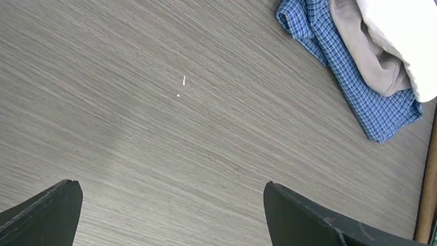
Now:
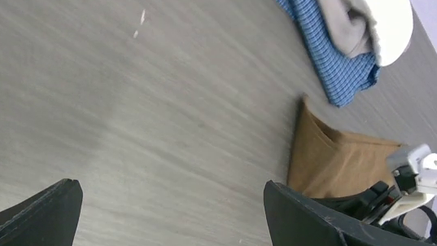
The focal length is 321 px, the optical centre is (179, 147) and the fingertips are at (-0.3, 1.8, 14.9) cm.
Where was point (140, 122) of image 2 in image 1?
[182, 169]
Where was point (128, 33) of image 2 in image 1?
[171, 96]
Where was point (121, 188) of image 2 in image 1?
[167, 226]
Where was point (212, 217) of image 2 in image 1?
out of view
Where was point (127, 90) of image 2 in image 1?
[170, 143]
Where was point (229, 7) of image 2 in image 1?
[261, 63]
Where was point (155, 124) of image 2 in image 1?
[195, 169]
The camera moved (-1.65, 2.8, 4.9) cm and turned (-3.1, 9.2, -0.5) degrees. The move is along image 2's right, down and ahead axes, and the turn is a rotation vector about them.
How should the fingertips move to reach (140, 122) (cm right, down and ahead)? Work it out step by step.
Same point in image 1: (182, 169)
Lens distortion: small
Corrected for the turn = (182, 169) rotated by (3.1, -9.2, 0.5) degrees = (130, 152)
Disparity in y = 152 - 122 = 30 px
Pixels from centre = 152 - 147 = 5 px
Depth = (focal length · move down - pixels from centre · move ahead) / disparity = (321 · 2.8 - 5 · 4.9) / 30 = (898.8 - 24.5) / 30 = 874.3 / 30 = 29.1 cm
Right of the camera = (x - centre x) · depth / focal length = (140 - 179) · 29.1 / 321 = -3.5 cm
Down from the camera = (y - centre y) · depth / focal length = (122 - 147) · 29.1 / 321 = -2.3 cm
Offset = (right, down, depth) - fingertips = (-3.5, -2.3, 29.1) - (-0.3, 1.8, 14.9) = (-3.2, -4.1, 14.2) cm
Between the fingers? no
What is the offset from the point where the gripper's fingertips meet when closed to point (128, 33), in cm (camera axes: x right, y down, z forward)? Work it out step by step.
Same point in image 1: (171, 96)
Lens distortion: small
Corrected for the turn = (171, 96) rotated by (3.1, -9.2, 0.5) degrees = (119, 77)
Disparity in y = 77 - 33 = 44 px
Pixels from centre = 77 - 147 = -70 px
Depth = (focal length · move down - pixels from centre · move ahead) / disparity = (321 · 2.8 - (-70) · 4.9) / 44 = (898.8 - (-343)) / 44 = 1241.8 / 44 = 28.2 cm
Right of the camera = (x - centre x) · depth / focal length = (128 - 179) · 28.2 / 321 = -4.5 cm
Down from the camera = (y - centre y) · depth / focal length = (33 - 147) · 28.2 / 321 = -10.0 cm
Offset = (right, down, depth) - fingertips = (-4.5, -10.0, 28.2) - (-0.3, 1.8, 14.9) = (-4.2, -11.8, 13.3) cm
Between the fingers? no
